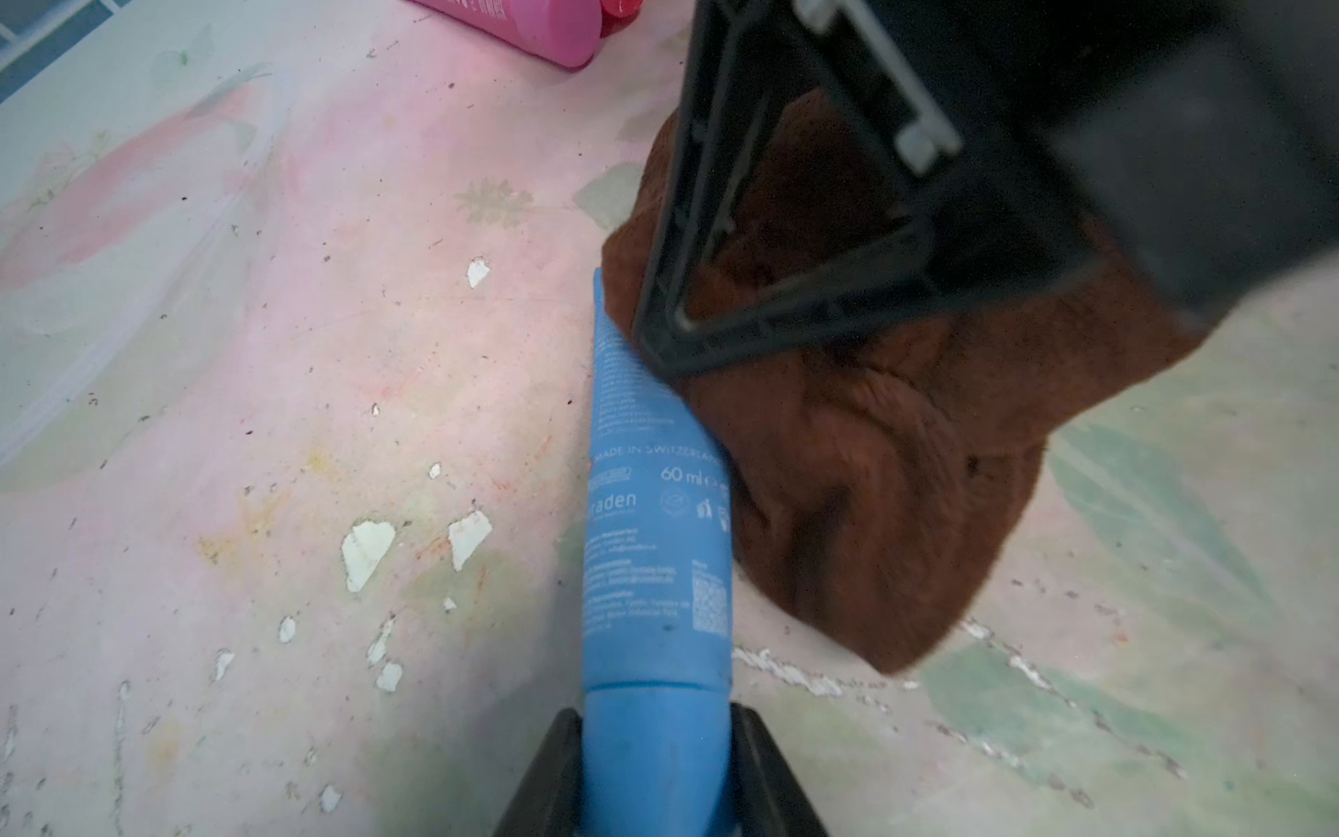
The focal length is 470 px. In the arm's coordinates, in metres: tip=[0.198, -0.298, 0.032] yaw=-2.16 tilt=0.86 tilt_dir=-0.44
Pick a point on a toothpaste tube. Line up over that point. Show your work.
Toothpaste tube: at (655, 522)
Going straight down, the gripper lands at: (656, 711)
Offset right in the image: about 0.003 m
Offset up in the image: about 0.032 m
Image right, in the arm's axes = (cos(yaw), sin(yaw)) = (cos(-2.16), sin(-2.16)) = (-0.556, -0.831)
Image up, in the arm's axes = (-sin(yaw), cos(yaw)) = (0.831, -0.556)
Move = offset right * image right + offset up * image up = 0.003 * (-0.556, -0.831) + 0.032 * (0.831, -0.556) = (0.025, -0.020) m
Goal = tip + move = (0.198, -0.298) + (0.025, -0.020) = (0.223, -0.318) m
Length of the move = sqrt(0.025^2 + (-0.020)^2) = 0.032 m
Lined up before moving (within 0.02 m)? 0.032 >= 0.02, so no
